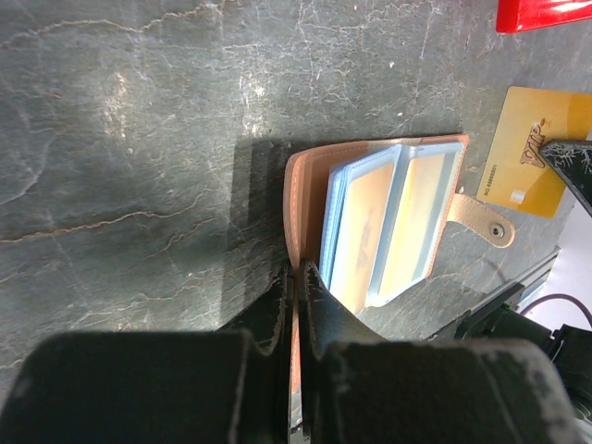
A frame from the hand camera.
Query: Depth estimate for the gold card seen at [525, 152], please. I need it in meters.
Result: Depth: 0.257 meters.
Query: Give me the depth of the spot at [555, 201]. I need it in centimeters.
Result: 25.5 centimeters.
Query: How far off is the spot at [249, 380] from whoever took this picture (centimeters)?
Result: 3.7 centimeters, roughly.
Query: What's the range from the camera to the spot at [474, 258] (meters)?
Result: About 0.347 meters.
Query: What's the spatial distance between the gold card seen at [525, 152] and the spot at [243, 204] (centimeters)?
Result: Roughly 22.4 centimeters in a straight line.
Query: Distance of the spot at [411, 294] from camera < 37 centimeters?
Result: Yes
